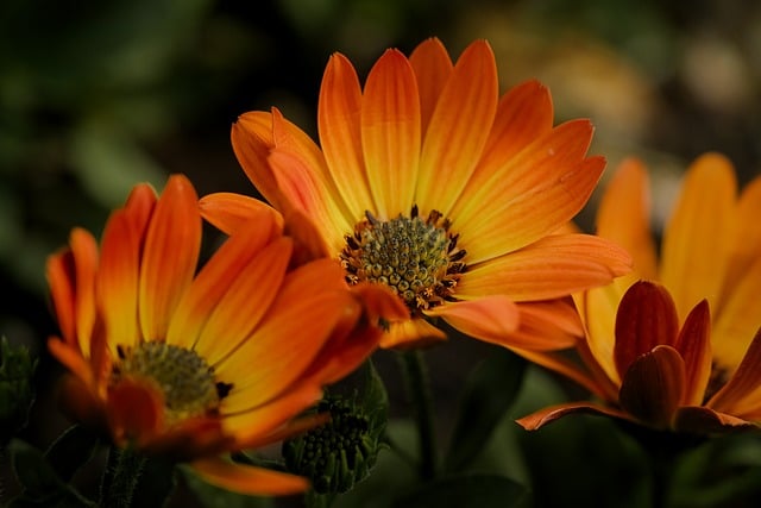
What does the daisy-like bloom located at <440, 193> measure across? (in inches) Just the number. 2.0
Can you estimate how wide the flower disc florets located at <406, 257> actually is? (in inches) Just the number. 0.6
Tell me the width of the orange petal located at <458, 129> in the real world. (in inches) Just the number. 0.3
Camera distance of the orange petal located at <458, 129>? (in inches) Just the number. 8.8
